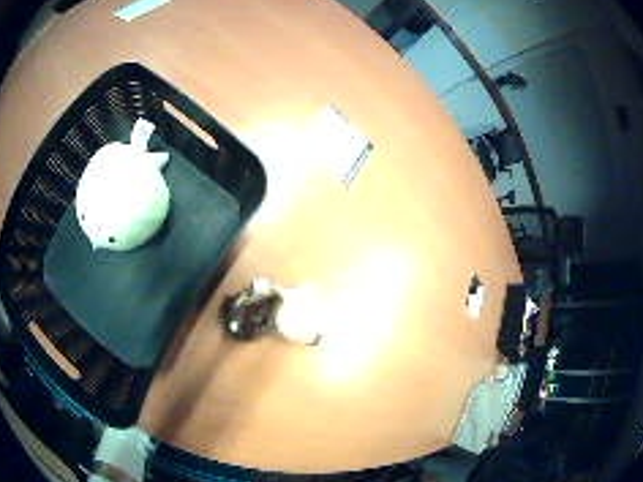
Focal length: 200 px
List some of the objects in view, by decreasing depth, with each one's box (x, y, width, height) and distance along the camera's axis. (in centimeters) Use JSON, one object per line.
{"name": "black office chair", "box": [469, 128, 57, 54], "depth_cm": 196.5}
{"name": "white card", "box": [311, 106, 62, 79], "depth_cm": 43.3}

